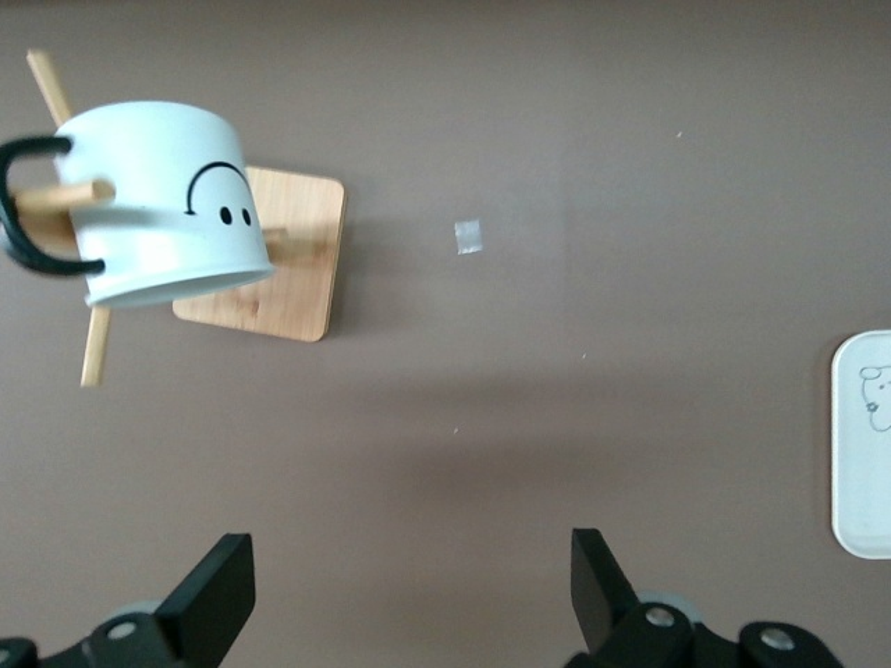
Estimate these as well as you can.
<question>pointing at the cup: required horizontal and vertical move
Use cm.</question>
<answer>Left: 11.4 centimeters; up: 10.2 centimeters.</answer>
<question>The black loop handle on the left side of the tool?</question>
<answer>Yep.</answer>
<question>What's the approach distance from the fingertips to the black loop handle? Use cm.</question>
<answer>6.9 centimeters.</answer>
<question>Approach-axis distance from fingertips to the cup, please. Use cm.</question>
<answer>9.0 centimeters.</answer>
